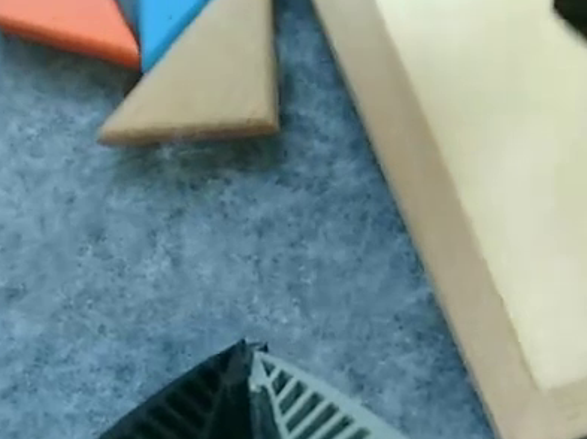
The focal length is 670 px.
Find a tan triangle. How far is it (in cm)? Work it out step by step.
Pixel: (209, 88)
Edge pixels: (179, 37), (276, 121)
Span in the image = √((276 − 179)² + (121 − 37)²) = 128 px
True span ≈ 2.5 cm
Depth = focal length × true span ÷ span in the image = 670 × 2.5 ÷ 128 = 13.1 cm
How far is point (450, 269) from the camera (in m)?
0.121
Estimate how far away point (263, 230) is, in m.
0.135
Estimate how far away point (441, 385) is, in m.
0.129
